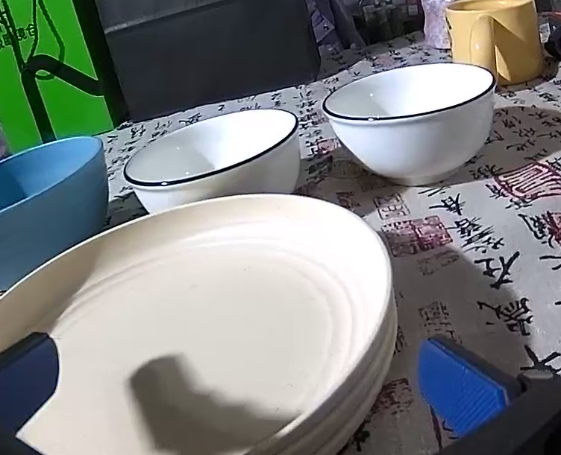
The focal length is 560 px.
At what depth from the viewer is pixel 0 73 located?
0.724 metres

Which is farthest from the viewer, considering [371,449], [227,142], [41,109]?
[41,109]

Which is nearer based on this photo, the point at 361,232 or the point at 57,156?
the point at 361,232

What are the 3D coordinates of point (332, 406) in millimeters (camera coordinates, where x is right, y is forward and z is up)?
(16, 161, -54)

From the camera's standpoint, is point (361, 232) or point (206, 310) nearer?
point (361, 232)

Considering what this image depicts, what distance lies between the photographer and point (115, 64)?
0.725 metres

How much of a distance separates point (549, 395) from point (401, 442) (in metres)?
0.113

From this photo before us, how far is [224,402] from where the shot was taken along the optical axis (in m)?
0.225

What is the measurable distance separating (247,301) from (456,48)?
0.399 m

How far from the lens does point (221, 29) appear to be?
68.1 cm

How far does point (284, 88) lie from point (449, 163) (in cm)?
39.4

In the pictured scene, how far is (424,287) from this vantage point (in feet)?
0.891

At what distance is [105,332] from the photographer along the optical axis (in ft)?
0.921

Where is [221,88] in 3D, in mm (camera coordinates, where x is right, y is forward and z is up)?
(-78, 720, 184)

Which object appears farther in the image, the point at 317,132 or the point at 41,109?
the point at 41,109

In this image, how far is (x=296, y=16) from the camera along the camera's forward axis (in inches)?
26.06

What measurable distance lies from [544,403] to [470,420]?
3.3 cm

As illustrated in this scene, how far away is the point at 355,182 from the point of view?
1.315 ft

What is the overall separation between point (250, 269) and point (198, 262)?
0.113ft

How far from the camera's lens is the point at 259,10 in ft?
2.176

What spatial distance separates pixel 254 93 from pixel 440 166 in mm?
419

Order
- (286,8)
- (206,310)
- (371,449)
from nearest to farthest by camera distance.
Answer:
(371,449), (206,310), (286,8)

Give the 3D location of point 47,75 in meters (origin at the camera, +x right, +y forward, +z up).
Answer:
(-0.334, 0.728, 0.219)
